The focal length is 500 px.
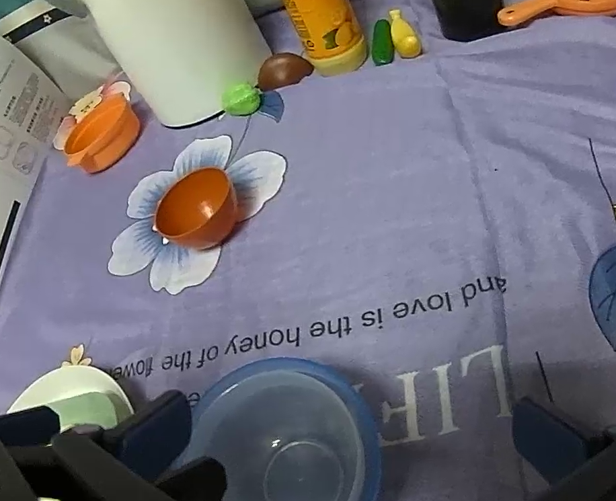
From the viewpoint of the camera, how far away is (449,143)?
33.7 cm

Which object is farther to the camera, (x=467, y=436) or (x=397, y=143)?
(x=397, y=143)

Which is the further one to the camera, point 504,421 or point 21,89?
point 21,89

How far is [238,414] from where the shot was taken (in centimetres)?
24.7

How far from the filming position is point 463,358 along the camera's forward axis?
0.792 feet

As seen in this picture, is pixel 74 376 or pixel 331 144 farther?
pixel 331 144

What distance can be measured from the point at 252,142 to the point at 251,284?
0.504ft

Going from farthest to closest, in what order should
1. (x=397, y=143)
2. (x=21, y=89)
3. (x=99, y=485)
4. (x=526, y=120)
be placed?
(x=21, y=89), (x=397, y=143), (x=526, y=120), (x=99, y=485)

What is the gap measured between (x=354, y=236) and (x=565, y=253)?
133mm

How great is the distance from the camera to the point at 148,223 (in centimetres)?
42.5

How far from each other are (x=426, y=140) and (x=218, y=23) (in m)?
0.235

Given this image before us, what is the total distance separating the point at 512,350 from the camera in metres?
0.232

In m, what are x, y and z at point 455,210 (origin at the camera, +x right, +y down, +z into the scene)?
(0.091, -0.025, 0.301)

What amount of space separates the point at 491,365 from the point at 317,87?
304 millimetres

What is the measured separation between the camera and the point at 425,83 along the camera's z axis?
0.385 meters

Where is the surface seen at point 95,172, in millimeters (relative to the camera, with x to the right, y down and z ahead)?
(-240, -89, 523)

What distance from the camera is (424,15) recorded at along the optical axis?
45.1 centimetres

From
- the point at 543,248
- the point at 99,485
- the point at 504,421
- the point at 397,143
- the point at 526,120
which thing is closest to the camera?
the point at 99,485

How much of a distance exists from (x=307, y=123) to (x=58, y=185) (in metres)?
0.321

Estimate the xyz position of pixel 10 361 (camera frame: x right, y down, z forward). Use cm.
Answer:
(-28.2, 9.9, 40.2)

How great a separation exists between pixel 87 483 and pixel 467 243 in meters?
0.254

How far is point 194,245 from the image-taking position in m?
0.355

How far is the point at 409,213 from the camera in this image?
12.36 inches
